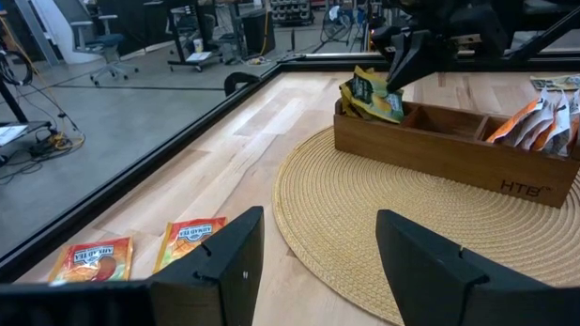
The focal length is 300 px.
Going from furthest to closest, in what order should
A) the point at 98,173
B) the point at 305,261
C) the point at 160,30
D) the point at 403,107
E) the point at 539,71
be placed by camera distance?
the point at 160,30 → the point at 98,173 → the point at 539,71 → the point at 403,107 → the point at 305,261

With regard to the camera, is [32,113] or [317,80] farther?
[32,113]

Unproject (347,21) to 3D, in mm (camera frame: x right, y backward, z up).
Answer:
(841, -4425, 2064)

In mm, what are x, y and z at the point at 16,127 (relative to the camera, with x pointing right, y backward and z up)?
(-2352, -2641, 306)

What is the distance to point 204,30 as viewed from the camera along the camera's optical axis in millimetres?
3956

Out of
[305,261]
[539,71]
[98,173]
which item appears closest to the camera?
[305,261]

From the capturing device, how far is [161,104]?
316.3 cm

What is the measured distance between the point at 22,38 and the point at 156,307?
6143mm

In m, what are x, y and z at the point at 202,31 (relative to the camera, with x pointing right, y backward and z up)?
(-1.132, -3.957, 1.696)

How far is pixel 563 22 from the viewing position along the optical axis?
540mm

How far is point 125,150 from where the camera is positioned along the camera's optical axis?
2.362 meters

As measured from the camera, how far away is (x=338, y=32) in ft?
14.238

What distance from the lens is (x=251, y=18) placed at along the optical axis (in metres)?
3.778

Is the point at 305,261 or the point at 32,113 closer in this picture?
the point at 305,261

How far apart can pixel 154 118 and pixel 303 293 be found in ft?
9.750

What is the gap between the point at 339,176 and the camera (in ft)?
1.132

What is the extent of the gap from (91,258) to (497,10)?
18.12 inches

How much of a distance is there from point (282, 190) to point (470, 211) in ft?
0.606

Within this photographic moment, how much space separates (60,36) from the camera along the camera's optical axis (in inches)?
177.71

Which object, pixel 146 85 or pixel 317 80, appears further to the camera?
pixel 146 85

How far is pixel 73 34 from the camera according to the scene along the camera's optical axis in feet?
11.426

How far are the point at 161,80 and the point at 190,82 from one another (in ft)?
1.703

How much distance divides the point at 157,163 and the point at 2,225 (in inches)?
80.92
